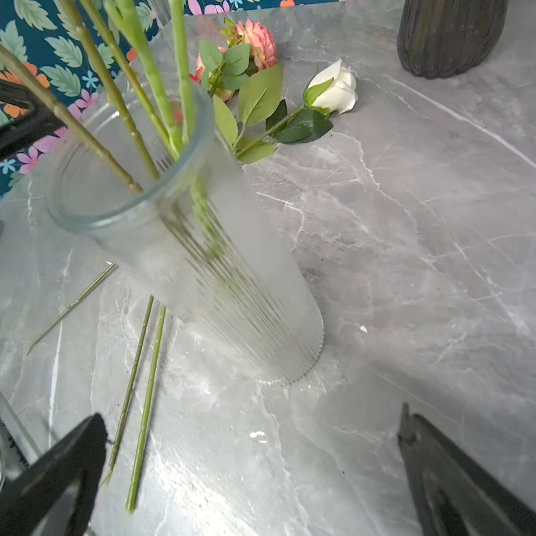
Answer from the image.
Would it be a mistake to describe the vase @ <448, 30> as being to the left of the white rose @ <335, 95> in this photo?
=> yes
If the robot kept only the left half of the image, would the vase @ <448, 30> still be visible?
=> no
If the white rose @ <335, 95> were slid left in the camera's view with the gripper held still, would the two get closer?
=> yes
